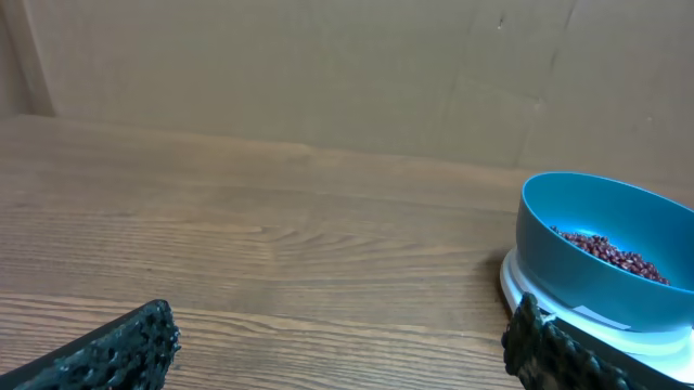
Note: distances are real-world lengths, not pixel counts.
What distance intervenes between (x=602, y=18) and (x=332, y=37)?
39.9 centimetres

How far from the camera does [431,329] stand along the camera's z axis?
0.299 meters

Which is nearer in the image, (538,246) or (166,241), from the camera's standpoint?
(538,246)

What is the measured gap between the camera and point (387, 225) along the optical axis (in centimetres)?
42.4

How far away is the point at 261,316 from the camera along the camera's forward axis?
290 mm

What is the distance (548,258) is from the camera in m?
0.274

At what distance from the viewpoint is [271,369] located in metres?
0.252

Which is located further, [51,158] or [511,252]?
[51,158]

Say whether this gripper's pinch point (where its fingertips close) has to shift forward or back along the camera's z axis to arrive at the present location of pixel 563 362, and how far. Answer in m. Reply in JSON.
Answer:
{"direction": "back", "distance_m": 0.019}

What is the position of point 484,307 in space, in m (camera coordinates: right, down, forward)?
(0.127, 0.104, 0.328)

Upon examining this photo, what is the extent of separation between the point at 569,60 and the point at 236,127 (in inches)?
21.46

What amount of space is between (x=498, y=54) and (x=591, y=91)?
17.2 centimetres

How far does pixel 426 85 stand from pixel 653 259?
0.370 meters

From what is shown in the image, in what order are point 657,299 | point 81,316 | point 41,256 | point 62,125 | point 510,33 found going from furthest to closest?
point 62,125, point 510,33, point 41,256, point 81,316, point 657,299

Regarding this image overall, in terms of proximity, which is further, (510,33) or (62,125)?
(62,125)

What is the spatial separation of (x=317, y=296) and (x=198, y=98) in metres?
0.421

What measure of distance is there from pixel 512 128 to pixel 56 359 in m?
0.645

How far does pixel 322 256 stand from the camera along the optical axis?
364 millimetres

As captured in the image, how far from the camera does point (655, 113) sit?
58.0 cm

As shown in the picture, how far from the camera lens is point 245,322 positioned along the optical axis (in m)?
0.284

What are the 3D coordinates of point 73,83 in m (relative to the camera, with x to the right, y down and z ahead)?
(-0.448, -0.182, 0.566)

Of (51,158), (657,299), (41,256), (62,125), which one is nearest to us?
(657,299)

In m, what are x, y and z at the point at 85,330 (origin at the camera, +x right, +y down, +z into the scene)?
(-0.197, 0.101, 0.261)

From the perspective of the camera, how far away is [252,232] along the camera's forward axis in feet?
1.257

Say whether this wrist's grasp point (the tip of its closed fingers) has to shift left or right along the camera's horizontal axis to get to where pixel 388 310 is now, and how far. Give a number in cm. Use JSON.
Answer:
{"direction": "right", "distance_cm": 3.6}

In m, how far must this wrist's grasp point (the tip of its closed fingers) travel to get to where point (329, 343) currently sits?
0.198

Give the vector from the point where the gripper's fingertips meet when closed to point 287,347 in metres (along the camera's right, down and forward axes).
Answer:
(-0.046, 0.082, 0.174)
